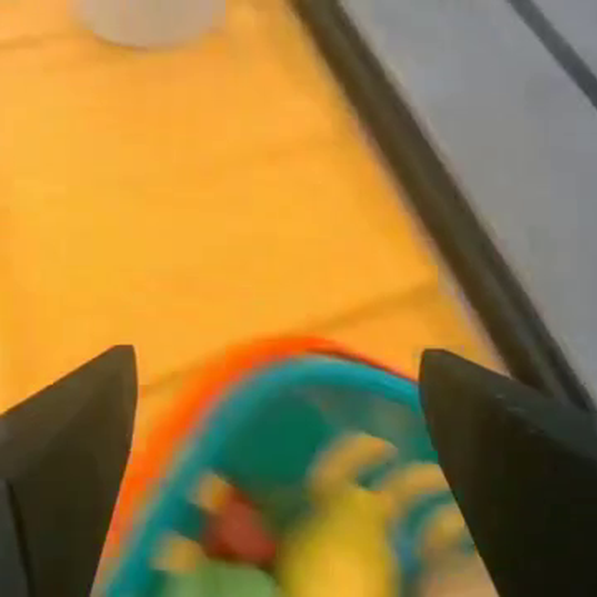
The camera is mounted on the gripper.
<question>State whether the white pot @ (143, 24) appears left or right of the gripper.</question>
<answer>left</answer>
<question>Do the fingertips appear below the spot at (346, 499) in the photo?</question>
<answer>nope</answer>
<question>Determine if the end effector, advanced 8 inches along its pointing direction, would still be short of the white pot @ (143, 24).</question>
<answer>yep</answer>
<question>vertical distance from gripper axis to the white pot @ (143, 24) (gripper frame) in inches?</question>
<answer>3.7 inches up</answer>
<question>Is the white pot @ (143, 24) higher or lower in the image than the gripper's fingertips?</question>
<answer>higher</answer>
